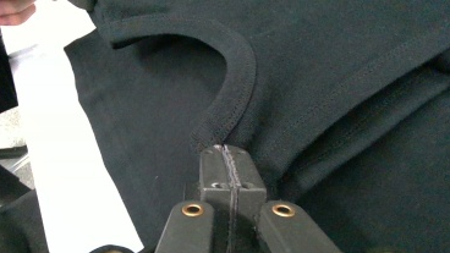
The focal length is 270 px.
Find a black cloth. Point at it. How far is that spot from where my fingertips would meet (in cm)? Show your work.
Where the fingertips would meet: pixel (216, 162), depth ~ 11.2 cm
Black cloth: pixel (291, 80), depth ~ 16.2 cm
Ahead = object depth - fingertip depth = 16.2 - 11.2 = 5.0 cm
Right of the fingertips ~ 5.0 cm
Down from the fingertips ~ -4.7 cm
Total distance = sqrt(ahead**2 + right**2 + down**2) = sqrt(5.0**2 + 5.0**2 + (-4.7)**2) = 8.5 cm
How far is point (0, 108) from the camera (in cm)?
109.7
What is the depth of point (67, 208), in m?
0.200
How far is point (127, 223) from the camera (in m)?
0.175
